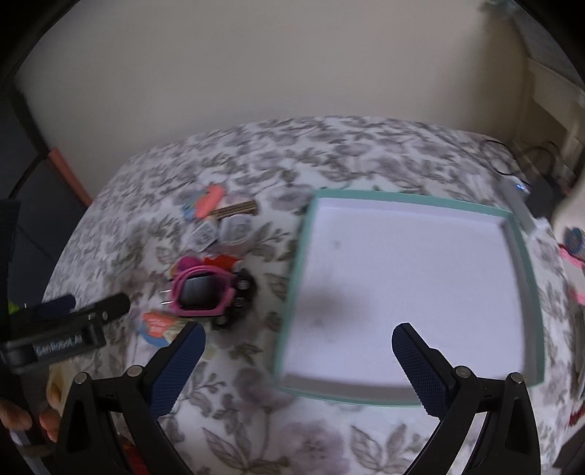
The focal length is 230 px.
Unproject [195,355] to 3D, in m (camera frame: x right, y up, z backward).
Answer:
(-0.048, -0.046, -0.092)

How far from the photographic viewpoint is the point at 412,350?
8.2cm

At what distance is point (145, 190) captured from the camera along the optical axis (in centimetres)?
45.6

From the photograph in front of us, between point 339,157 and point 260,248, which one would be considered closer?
point 260,248

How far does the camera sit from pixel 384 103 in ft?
1.34

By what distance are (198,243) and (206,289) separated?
93 mm

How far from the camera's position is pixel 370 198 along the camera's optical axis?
26.7 cm

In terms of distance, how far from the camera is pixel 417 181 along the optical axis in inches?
11.63

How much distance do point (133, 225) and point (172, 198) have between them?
0.11 metres

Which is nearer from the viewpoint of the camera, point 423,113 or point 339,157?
point 339,157

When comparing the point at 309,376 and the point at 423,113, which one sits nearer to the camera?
the point at 309,376

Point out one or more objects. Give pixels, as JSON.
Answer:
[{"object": "tray", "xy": [527, 278]}]

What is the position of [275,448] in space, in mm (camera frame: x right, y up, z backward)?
(-20, -180, -154)

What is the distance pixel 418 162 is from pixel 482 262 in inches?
7.94

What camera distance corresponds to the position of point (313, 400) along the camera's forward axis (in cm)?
17.8

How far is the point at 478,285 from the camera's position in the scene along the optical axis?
0.20 m

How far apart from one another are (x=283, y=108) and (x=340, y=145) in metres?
0.23

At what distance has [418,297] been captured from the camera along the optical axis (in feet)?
0.68
